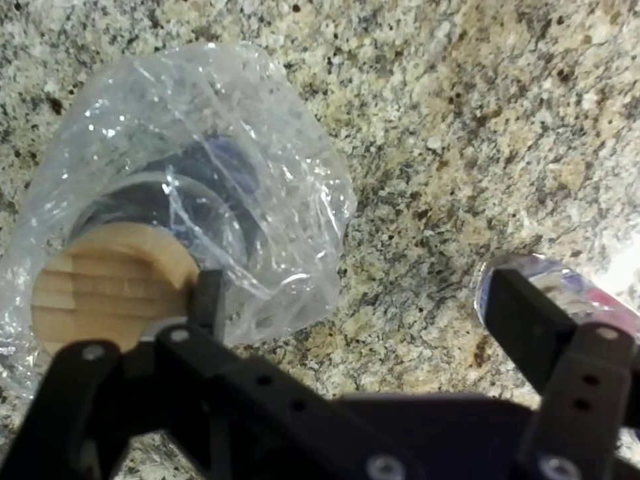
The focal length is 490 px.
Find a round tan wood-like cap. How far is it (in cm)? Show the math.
Pixel: (115, 284)
Edges: (36, 335), (181, 245)
Span in the image = √((181 - 36)² + (335 - 245)²) = 171 px
Physical span ≈ 5.1 cm
Distance = focal length · physical span / span in the image = 490 · 5.1 / 171 = 14.6 cm
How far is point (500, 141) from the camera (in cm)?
34.5
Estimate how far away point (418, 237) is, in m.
0.367
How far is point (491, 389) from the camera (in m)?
0.404
